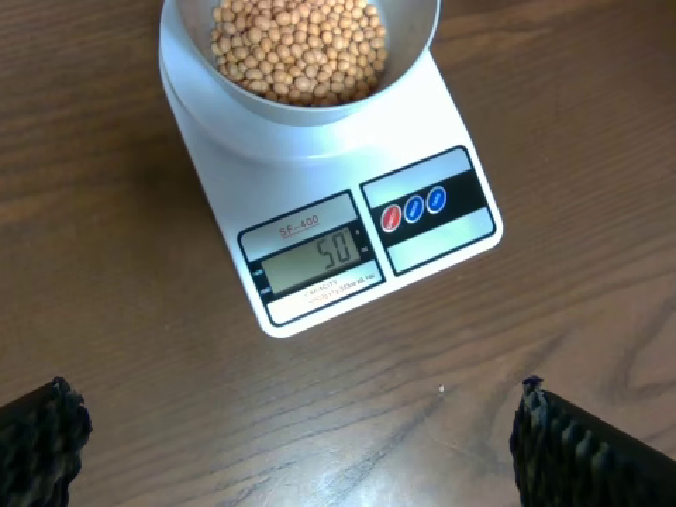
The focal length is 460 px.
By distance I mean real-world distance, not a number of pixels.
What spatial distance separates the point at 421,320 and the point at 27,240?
230 millimetres

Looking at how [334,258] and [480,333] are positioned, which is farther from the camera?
[480,333]

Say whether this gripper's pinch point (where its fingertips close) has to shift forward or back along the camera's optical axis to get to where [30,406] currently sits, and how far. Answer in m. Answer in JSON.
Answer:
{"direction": "back", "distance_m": 0.017}

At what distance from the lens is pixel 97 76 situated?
26.2 cm

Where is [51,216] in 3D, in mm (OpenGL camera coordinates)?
(-162, 21, -246)

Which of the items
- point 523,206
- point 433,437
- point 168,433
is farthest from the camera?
point 523,206

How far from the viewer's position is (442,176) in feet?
0.872

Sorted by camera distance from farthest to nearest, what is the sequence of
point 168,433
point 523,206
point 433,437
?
point 523,206, point 433,437, point 168,433

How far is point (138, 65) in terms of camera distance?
0.267 m

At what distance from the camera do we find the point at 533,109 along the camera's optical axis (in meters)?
0.305

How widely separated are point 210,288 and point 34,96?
15.4 cm

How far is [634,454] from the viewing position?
7.1 cm

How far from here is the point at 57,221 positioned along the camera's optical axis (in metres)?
0.247

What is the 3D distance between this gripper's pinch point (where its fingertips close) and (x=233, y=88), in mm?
145

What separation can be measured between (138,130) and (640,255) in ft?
1.051

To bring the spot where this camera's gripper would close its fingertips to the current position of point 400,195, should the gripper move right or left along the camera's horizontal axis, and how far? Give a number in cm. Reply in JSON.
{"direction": "right", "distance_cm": 4.3}

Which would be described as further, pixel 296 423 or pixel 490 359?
pixel 490 359

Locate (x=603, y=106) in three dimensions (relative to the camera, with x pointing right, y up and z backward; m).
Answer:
(0.175, 0.097, -0.314)

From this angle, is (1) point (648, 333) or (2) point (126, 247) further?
(1) point (648, 333)

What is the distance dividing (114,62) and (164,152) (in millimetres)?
64

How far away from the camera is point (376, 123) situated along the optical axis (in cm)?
25.1

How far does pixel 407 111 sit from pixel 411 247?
77 mm

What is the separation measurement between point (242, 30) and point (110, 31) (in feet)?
0.332

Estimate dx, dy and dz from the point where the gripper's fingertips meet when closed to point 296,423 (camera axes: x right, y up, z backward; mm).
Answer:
(-15, -61, -158)

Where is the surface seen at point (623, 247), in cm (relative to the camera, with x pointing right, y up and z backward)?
(18.0, 0.4, -30.2)

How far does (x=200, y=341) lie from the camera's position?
25.1 centimetres

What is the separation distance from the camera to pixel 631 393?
289 mm
